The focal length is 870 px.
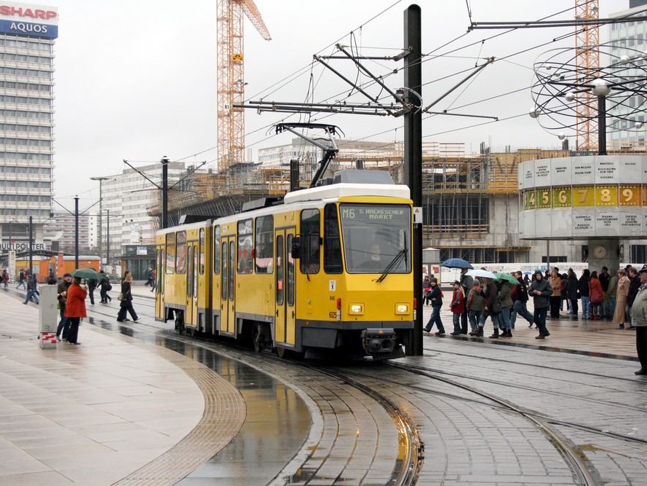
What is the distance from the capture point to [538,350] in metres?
19.8

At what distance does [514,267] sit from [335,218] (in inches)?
1788

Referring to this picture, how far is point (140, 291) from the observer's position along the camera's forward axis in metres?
69.6

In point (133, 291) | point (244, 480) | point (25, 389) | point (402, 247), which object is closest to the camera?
point (244, 480)

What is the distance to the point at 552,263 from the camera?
64634 mm

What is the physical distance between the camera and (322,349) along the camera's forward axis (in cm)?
1706

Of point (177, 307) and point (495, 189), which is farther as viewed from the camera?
point (495, 189)

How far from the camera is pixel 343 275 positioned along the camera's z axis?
50.6ft

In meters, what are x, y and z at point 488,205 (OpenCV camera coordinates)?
(14.40, -3.24, 75.99)

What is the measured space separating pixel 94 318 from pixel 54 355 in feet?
51.9

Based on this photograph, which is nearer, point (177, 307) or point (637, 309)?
point (637, 309)

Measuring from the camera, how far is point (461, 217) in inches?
3015

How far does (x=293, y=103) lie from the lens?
70.2ft

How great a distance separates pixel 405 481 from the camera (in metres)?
7.29

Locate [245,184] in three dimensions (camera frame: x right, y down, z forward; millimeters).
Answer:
(-7102, -5312, 79862)

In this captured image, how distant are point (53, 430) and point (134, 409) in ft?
5.16

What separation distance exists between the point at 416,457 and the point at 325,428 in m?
1.89

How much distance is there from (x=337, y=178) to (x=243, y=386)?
5.05m

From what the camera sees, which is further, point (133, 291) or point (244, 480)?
point (133, 291)

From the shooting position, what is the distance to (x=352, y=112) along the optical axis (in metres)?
21.2

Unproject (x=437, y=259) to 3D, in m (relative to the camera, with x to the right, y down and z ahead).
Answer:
(4.66, 0.69, 35.81)

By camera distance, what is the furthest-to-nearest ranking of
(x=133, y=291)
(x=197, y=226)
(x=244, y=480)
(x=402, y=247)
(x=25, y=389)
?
1. (x=133, y=291)
2. (x=197, y=226)
3. (x=402, y=247)
4. (x=25, y=389)
5. (x=244, y=480)

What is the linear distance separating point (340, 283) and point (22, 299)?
134 feet
